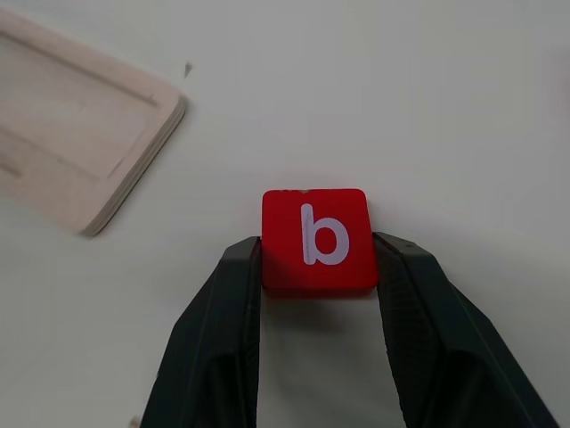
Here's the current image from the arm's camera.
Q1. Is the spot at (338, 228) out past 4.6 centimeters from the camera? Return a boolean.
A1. True

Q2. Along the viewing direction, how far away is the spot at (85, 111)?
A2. ~13.1 centimeters

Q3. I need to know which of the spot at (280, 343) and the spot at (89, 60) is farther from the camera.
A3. The spot at (89, 60)

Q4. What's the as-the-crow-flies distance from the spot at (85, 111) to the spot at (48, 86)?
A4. ~2.0 centimeters

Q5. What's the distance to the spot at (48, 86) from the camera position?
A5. ~13.5 centimeters

